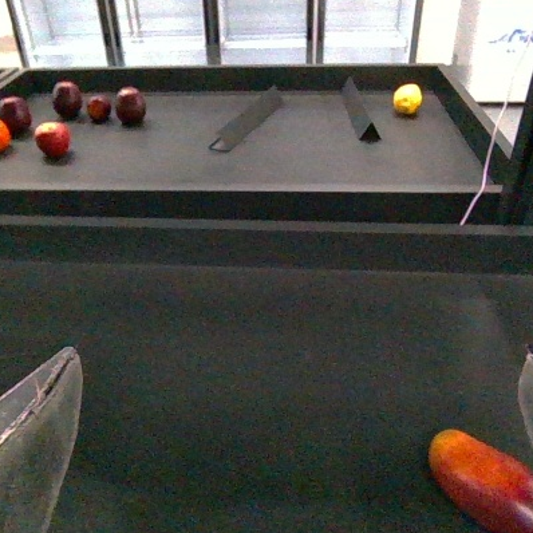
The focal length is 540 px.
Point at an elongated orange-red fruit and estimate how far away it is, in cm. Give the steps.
Pixel: (493, 488)
Edges: (472, 517), (517, 459)
Size in pixels = sqrt((517 - 472)**2 + (517 - 459)**2) = 73 px
Actual size ~ 6.6 cm
Distance from the camera = focal length * actual size / size in pixels = 540 * 6.6 / 73 = 48.8 cm
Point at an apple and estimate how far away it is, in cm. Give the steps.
Pixel: (52, 139)
Edges: (52, 122), (52, 162)
Size in pixels = 162 - 122 = 40 px
Actual size ~ 8.5 cm
Distance from the camera = focal length * actual size / size in pixels = 540 * 8.5 / 40 = 114.8 cm
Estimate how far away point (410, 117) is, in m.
1.306
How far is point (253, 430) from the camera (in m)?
0.573
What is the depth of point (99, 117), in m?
1.296
